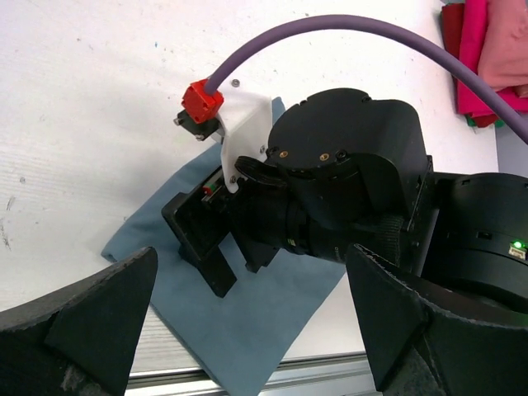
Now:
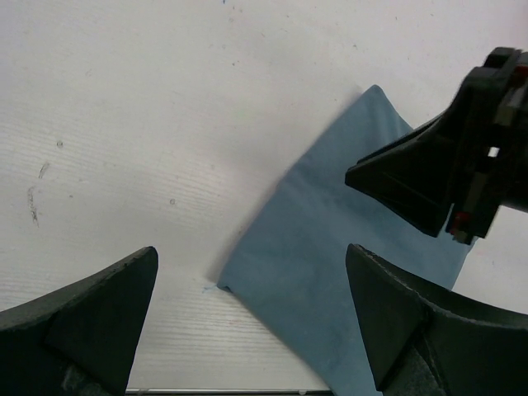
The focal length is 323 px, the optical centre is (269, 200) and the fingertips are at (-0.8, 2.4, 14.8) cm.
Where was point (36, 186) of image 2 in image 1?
[5, 217]
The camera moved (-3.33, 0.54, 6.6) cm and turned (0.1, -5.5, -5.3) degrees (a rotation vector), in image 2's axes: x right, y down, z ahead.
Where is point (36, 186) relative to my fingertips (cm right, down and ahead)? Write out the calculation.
Same point in image 1: (5, 217)
Lens distortion: small, but the parallax is too slight for a reliable depth
Estimated depth ~ 22.9 cm
Right of the camera ~ -16.8 cm
Down from the camera ~ -1.1 cm
From the fingertips = (right, down, depth) - fingertips = (-16.8, -1.1, 22.9) - (-0.8, 2.4, 14.8) = (-16.0, -3.5, 8.1) cm
Would the fingertips close on that exact spot? no
